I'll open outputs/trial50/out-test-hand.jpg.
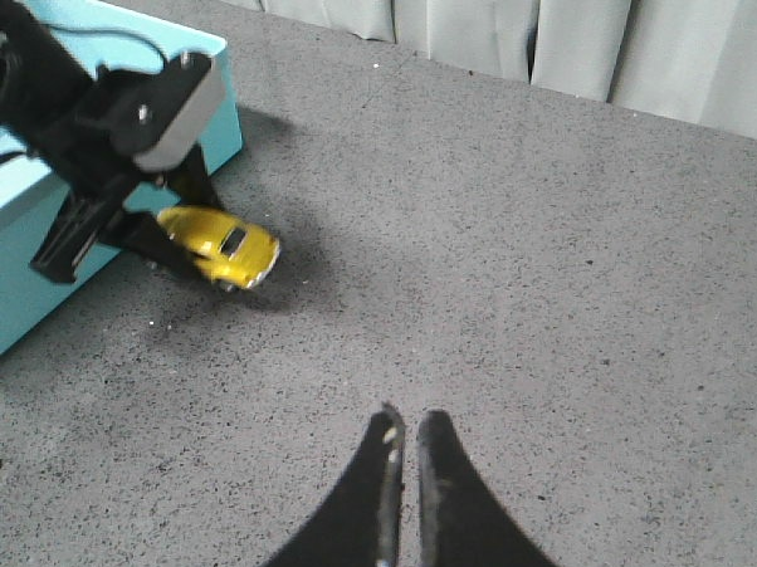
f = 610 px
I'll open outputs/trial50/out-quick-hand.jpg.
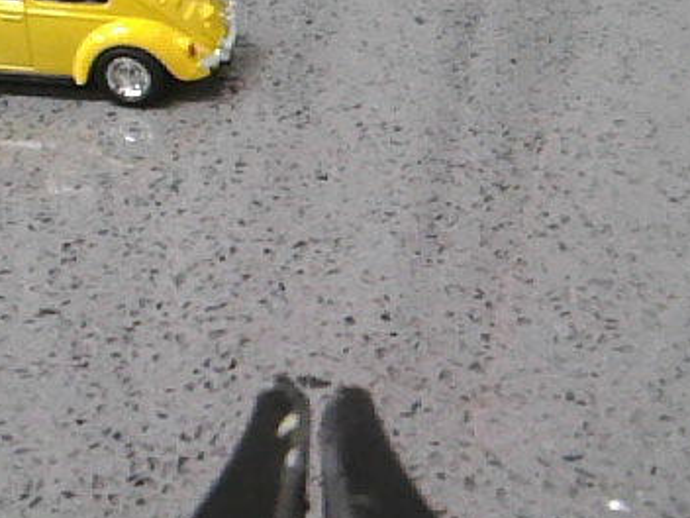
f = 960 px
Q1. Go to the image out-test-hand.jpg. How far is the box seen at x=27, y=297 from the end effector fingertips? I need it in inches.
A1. 16.3

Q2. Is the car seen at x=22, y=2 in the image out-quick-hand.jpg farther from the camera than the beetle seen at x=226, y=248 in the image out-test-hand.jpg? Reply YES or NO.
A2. NO.

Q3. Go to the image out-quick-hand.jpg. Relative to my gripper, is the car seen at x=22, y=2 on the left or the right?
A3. left

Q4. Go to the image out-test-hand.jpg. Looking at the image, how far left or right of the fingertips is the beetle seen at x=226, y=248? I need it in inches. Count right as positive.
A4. -4.6

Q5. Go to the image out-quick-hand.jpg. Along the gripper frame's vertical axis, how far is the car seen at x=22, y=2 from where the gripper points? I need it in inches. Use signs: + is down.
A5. -1.2

